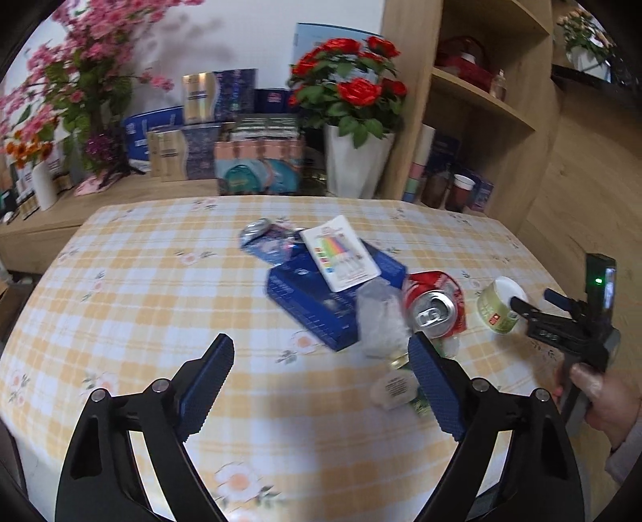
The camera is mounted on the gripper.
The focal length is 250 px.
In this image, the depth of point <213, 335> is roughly 25.1 cm.
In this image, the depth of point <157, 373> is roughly 20.1 cm.
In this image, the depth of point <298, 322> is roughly 27.9 cm.
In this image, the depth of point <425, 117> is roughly 72.5 cm.
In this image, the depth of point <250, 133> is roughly 56.2 cm.
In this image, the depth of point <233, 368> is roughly 22.6 cm.
